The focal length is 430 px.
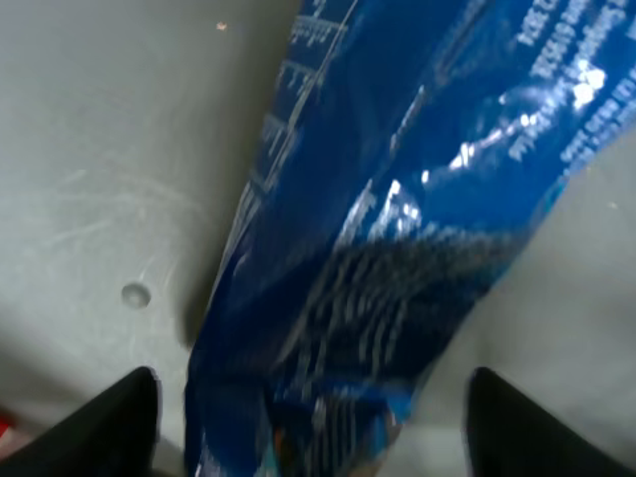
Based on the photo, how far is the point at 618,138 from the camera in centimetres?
8.5

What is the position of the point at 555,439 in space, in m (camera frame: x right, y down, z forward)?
(0.035, 0.030, 0.064)

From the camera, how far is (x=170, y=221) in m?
0.10

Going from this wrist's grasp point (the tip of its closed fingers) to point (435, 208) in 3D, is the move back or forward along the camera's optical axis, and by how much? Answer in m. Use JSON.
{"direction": "back", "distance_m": 0.029}

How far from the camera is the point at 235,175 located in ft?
0.29

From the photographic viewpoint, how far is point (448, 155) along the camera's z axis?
0.206 feet

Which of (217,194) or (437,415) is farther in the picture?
(437,415)

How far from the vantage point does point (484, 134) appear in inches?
2.46

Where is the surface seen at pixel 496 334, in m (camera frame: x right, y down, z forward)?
(0.042, 0.023, 0.103)

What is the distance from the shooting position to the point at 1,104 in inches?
3.39

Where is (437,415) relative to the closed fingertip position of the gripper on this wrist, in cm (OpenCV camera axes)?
(3.5, 1.2, 1.8)

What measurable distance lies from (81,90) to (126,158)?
0.01 metres

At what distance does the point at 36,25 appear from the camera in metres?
0.08

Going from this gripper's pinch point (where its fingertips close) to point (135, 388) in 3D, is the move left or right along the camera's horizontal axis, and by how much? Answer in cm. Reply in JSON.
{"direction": "left", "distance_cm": 3.1}

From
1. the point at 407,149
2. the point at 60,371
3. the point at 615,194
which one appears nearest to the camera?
the point at 407,149

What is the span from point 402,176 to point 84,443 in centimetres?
6.1

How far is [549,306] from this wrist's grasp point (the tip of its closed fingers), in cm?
5.9

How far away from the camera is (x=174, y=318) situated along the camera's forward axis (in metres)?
0.10

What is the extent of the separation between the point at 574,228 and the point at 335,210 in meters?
0.06

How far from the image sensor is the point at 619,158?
0.09m

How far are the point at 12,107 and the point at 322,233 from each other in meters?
0.07

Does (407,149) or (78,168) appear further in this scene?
(78,168)

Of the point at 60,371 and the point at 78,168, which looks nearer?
the point at 78,168

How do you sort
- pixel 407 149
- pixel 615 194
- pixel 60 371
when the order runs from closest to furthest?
pixel 407 149, pixel 615 194, pixel 60 371

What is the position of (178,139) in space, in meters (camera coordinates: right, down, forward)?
(-0.029, -0.020, 0.088)

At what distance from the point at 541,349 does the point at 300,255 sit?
0.07m

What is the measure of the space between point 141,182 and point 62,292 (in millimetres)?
37
